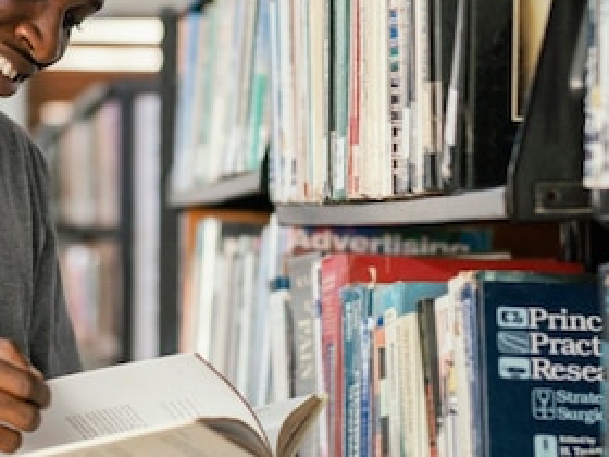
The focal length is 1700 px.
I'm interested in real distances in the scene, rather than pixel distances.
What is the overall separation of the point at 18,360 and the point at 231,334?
44.8 inches

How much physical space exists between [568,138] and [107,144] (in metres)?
3.93

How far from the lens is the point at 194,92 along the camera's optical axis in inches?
102

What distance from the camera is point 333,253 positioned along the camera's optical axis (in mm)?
1818

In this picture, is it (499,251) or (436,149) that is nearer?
(436,149)

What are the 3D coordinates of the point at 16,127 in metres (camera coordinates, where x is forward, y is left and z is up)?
(1.73, 0.30, 0.10)

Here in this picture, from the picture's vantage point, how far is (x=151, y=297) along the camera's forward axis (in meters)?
4.05

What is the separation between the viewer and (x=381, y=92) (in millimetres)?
1473

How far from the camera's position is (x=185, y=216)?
285 cm

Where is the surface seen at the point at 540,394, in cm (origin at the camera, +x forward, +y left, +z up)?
(124, -17, -12)

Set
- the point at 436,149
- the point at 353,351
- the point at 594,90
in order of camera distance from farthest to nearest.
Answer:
the point at 353,351
the point at 436,149
the point at 594,90

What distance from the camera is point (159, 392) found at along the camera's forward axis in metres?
1.39

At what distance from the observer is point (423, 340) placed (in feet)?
4.60

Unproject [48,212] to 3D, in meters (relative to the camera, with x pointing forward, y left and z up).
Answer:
(1.72, 0.26, 0.02)

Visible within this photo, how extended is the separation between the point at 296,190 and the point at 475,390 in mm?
645

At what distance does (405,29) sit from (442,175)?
0.54 feet

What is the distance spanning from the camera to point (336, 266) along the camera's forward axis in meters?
1.68

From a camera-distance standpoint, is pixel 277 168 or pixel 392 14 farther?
pixel 277 168

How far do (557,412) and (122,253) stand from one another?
310cm

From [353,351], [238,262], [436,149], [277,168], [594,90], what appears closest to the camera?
[594,90]

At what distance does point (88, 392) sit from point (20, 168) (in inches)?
14.3

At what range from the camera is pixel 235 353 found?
2325 millimetres

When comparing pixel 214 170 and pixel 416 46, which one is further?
pixel 214 170
